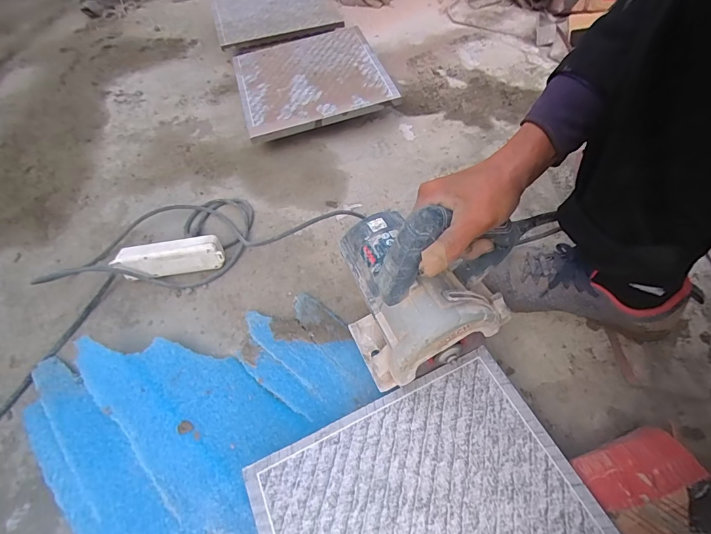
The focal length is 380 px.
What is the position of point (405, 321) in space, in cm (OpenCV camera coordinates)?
(5.1, 5.5, 38.2)

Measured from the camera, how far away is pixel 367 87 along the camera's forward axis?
2.473 feet

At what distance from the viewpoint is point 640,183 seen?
306 mm

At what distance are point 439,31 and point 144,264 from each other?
92.6 cm

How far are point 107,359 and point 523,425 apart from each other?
51.0cm

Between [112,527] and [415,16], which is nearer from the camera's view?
[112,527]

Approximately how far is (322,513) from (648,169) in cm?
41.5

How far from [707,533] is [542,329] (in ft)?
0.821

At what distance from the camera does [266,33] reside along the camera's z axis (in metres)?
0.897

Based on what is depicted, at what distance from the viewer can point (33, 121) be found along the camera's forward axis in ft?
2.848

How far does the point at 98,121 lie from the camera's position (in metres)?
0.862

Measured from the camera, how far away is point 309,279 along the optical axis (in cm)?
60.4

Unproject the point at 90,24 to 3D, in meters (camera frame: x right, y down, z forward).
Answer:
(-0.754, -0.690, 1.079)

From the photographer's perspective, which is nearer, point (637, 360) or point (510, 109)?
point (637, 360)

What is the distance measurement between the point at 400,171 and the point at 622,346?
45.0 cm

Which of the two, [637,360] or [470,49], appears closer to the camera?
[637,360]

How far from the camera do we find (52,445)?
45.5 cm

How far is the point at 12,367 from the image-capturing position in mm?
551

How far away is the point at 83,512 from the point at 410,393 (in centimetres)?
38.3

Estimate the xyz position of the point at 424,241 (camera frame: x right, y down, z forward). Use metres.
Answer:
(0.063, -0.024, 0.346)

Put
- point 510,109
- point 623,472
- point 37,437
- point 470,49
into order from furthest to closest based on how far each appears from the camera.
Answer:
point 470,49 > point 510,109 > point 37,437 > point 623,472

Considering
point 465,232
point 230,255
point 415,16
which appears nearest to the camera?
point 465,232

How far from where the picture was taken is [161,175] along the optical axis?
747mm
